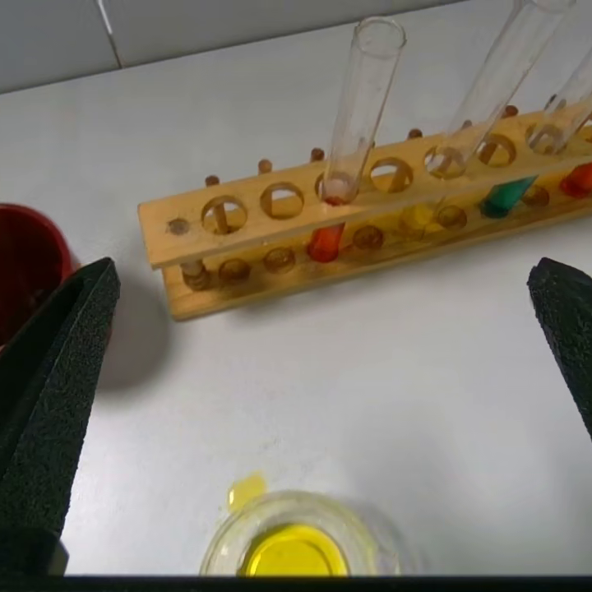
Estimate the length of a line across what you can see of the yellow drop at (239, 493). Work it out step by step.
Real span ≈ 2.6 cm
Edge pixels: (226, 503), (264, 478)
Span in pixels = √((264 - 226)² + (503 - 478)²) = 45 px
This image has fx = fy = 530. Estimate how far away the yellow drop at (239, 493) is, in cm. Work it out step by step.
Distance = focal length × real span / span in pixels = 530 × 2.6 / 45 = 30.6 cm
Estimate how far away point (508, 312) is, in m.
0.344
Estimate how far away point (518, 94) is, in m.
0.405
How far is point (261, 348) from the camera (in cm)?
33.3
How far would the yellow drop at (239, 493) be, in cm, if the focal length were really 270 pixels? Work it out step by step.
Distance = focal length × real span / span in pixels = 270 × 2.6 / 45 = 15.6 cm
